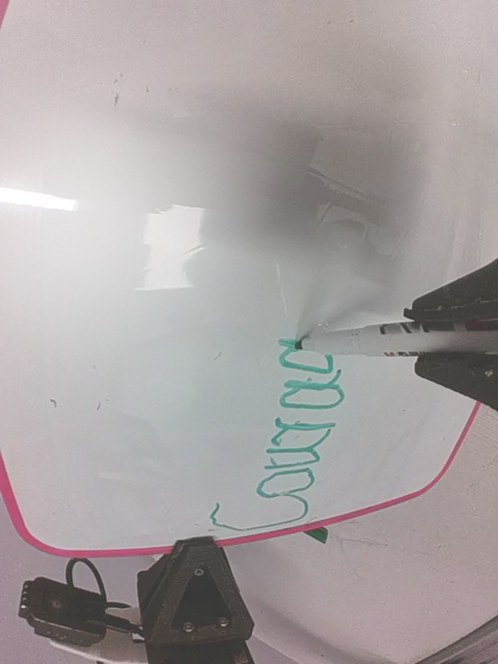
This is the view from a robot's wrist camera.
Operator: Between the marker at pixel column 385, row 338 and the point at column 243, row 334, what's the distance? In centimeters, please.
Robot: Roughly 5.1cm
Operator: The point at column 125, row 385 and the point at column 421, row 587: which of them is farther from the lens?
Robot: The point at column 421, row 587
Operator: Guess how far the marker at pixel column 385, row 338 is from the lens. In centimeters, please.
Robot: Roughly 10.3cm
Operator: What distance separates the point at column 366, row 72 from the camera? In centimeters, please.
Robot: Roughly 10.2cm
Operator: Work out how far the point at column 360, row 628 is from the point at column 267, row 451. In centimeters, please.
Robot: Roughly 41.4cm
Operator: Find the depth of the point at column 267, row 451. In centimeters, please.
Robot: Roughly 15.7cm
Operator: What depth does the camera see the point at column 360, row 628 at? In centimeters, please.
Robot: Roughly 35.6cm
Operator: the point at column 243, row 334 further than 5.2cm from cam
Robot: Yes
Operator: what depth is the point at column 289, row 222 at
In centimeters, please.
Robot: Roughly 11.8cm
